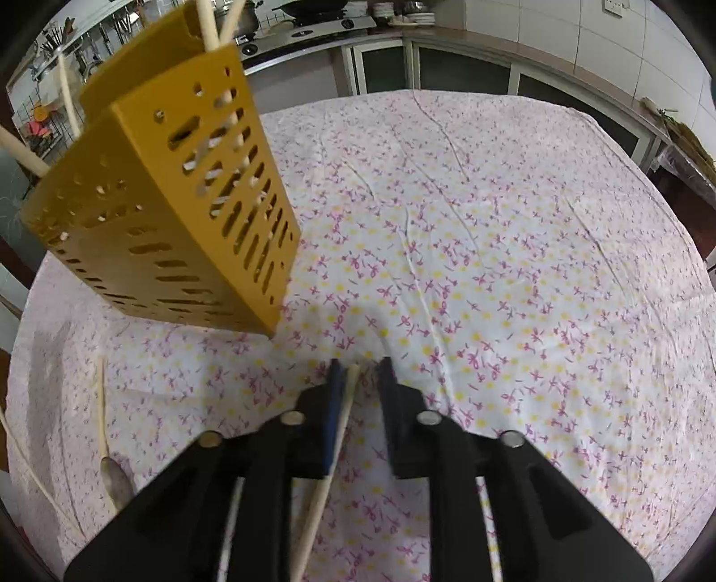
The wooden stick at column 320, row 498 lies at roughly four inches from the camera.
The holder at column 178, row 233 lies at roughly three inches from the camera.
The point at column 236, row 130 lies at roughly four inches from the camera.
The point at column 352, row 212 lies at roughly seven inches from the camera.
